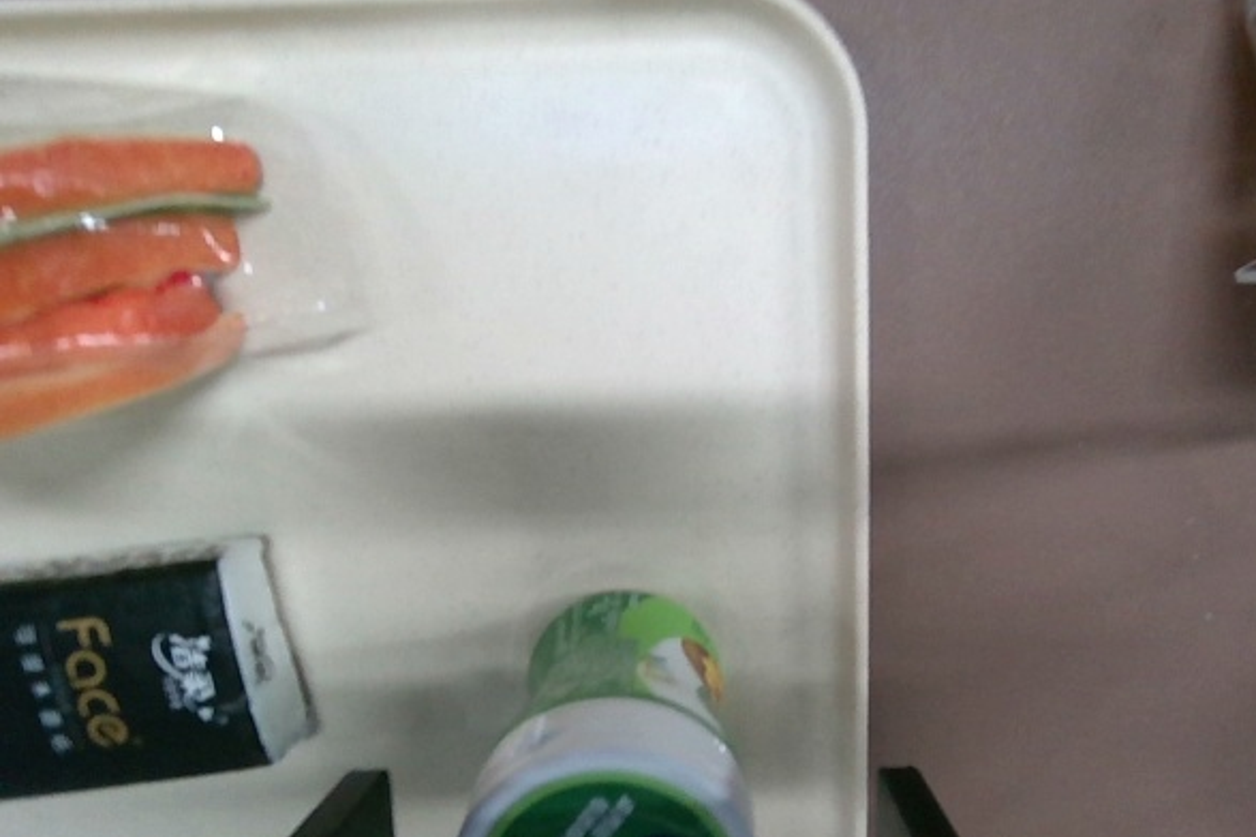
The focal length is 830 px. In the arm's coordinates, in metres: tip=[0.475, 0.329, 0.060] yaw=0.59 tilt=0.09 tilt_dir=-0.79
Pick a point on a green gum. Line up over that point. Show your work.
Green gum: pixel (615, 827)
Going straight down, the gripper lands at: (642, 776)
Offset right in the image: about -0.004 m
Offset up in the image: about -0.001 m
Image right, in the arm's axes = (cos(yaw), sin(yaw)) = (cos(0.59), sin(0.59)) = (0.831, 0.556)
Image up, in the arm's axes = (-sin(yaw), cos(yaw)) = (-0.556, 0.831)
Move = offset right * image right + offset up * image up = -0.004 * (0.831, 0.556) + (-0.001) * (-0.556, 0.831) = (-0.003, -0.003) m
Target = tip + move = (0.475, 0.329) + (-0.003, -0.003) = (0.472, 0.326) m
Distance to move = sqrt((-0.003)^2 + (-0.003)^2) = 0.004 m
Lined up to begin with (within 0.02 m)? 0.004 < 0.02, so yes
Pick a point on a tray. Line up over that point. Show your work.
Tray: pixel (642, 236)
Going straight down, the gripper lands at: (642, 776)
Offset right in the image: about 0.000 m
Offset up in the image: about 0.103 m
Image right, in the arm's axes = (cos(yaw), sin(yaw)) = (cos(0.59), sin(0.59)) = (0.831, 0.556)
Image up, in the arm's axes = (-sin(yaw), cos(yaw)) = (-0.556, 0.831)
Move = offset right * image right + offset up * image up = 0.000 * (0.831, 0.556) + 0.103 * (-0.556, 0.831) = (-0.057, 0.086) m
Target = tip + move = (0.475, 0.329) + (-0.057, 0.086) = (0.418, 0.415) m
Distance to move = sqrt((-0.057)^2 + 0.086^2) = 0.103 m
Lined up to begin with (within 0.02 m)? 0.103 >= 0.02, so no
